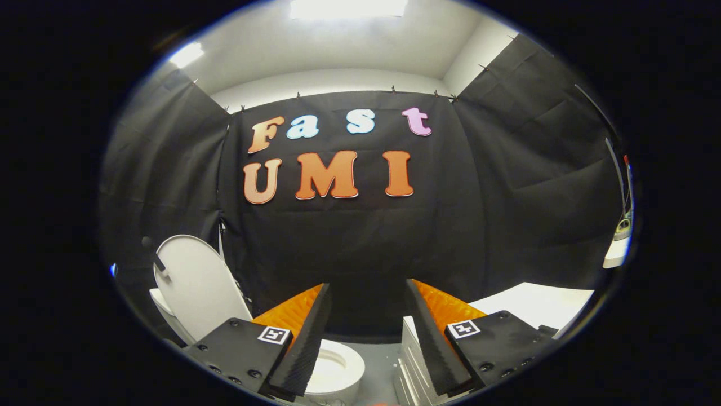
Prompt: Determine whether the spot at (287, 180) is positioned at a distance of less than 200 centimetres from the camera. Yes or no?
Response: Yes.

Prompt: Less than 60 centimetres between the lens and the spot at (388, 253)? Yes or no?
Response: No.

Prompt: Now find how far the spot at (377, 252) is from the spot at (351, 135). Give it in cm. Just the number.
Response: 84.0

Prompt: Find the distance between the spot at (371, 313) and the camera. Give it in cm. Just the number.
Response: 93.2

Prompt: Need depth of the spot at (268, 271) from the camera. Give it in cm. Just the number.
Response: 103.9

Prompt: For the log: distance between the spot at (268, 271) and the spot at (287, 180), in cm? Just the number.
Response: 69.3

